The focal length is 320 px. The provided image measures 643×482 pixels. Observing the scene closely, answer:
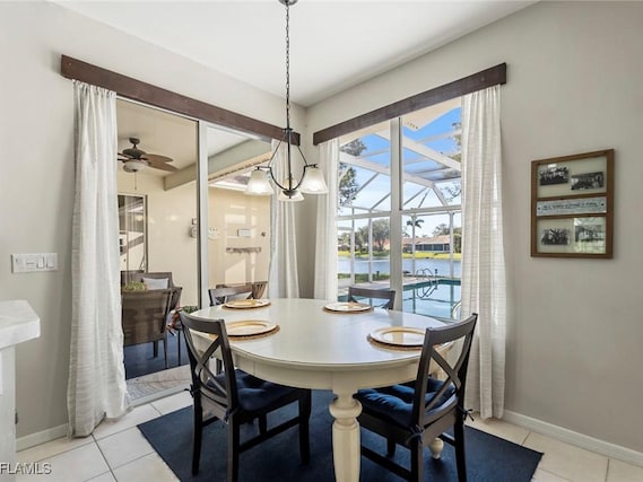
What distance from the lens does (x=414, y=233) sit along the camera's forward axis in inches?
119

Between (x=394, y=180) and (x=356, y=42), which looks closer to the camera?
(x=356, y=42)

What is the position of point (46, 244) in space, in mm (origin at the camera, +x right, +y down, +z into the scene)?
(-1848, 23, 2249)

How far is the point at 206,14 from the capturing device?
7.74 ft

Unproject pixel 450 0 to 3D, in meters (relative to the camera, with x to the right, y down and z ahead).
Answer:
(0.89, -1.66, 2.17)

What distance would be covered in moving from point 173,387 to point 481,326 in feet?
8.62

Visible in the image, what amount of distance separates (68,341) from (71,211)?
91 centimetres

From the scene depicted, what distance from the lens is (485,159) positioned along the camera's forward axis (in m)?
2.33

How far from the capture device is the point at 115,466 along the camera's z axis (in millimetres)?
1916

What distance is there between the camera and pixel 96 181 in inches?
93.0

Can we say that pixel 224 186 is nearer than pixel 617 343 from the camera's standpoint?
No

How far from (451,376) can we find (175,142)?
116 inches

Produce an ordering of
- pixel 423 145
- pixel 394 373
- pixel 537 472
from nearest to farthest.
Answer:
1. pixel 394 373
2. pixel 537 472
3. pixel 423 145

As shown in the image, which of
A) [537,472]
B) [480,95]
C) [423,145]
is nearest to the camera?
[537,472]

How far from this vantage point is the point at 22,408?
215 centimetres

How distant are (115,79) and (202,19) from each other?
802 mm

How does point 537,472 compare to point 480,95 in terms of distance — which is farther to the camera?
point 480,95

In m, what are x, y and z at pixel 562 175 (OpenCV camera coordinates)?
(1.59, -0.43, 2.05)

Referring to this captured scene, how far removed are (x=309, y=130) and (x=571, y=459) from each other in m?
3.76

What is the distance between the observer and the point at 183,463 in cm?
191

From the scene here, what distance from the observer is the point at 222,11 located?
2329mm

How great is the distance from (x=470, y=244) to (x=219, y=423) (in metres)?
2.26

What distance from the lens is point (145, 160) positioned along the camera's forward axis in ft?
9.38
